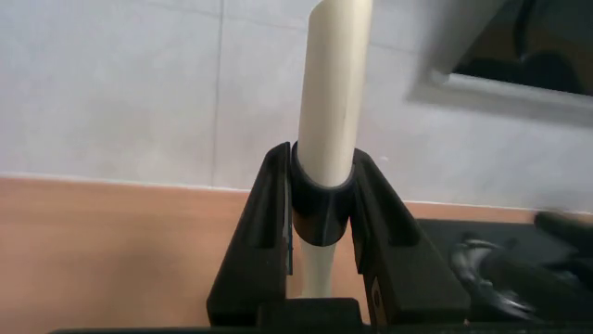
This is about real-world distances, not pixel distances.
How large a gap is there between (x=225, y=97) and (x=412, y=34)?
43.0 centimetres

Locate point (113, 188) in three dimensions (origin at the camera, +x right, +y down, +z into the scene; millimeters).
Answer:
(-411, 42, 673)

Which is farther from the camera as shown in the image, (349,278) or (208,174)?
(208,174)

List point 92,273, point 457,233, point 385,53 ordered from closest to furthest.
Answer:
1. point 92,273
2. point 385,53
3. point 457,233

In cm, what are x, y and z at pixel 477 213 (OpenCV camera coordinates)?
(60.6, 14.6, 100.3)

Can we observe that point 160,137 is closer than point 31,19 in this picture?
No

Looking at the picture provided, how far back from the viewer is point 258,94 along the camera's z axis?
0.671 metres

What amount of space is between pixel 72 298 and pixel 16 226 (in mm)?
201

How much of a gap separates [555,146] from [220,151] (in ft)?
3.354

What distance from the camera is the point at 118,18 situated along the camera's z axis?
21.35 inches

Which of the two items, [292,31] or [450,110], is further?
[450,110]

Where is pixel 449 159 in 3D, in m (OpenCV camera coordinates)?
(0.455, -0.033, 0.892)

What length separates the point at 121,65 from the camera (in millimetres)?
591

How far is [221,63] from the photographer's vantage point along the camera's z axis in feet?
2.031

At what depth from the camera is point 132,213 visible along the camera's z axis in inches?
24.62

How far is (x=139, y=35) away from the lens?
565 millimetres

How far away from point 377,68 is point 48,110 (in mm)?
713

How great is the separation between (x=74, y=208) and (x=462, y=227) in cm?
97.7

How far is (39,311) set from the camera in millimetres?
433

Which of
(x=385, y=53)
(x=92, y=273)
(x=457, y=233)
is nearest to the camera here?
(x=92, y=273)

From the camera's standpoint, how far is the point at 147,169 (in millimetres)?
746

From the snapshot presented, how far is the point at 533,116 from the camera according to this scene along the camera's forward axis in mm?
849

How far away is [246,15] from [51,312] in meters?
0.585
